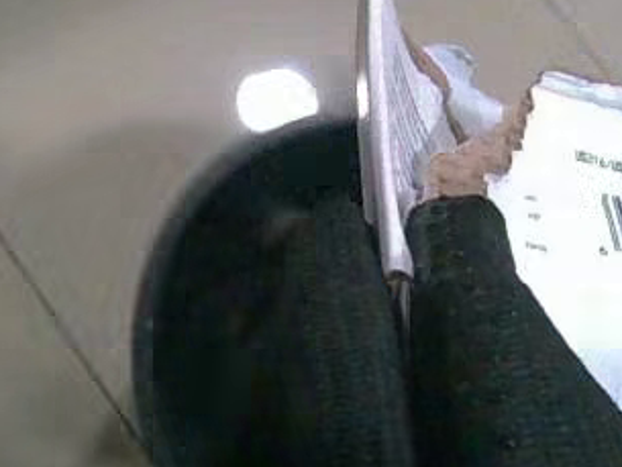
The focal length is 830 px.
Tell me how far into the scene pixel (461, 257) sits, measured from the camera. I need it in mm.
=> About 79 millimetres.
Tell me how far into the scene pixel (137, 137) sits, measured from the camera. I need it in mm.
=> About 641 millimetres.
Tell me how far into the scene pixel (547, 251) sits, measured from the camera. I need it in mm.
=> About 129 millimetres.
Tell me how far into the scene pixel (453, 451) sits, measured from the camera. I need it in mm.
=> About 65 millimetres.
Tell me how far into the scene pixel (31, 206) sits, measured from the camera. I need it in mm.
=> About 606 millimetres.
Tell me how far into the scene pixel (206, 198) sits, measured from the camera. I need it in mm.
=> About 402 millimetres.
